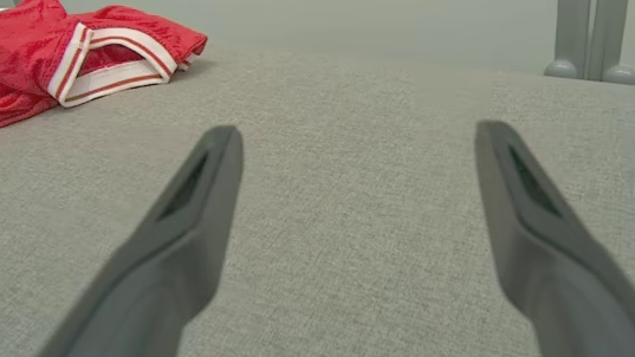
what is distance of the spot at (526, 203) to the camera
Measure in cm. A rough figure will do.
~9 centimetres.
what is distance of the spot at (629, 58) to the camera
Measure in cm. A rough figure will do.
~66 centimetres.
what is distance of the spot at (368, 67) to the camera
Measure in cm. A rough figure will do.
~47 centimetres.
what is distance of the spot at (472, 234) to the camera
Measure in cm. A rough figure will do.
~29 centimetres.
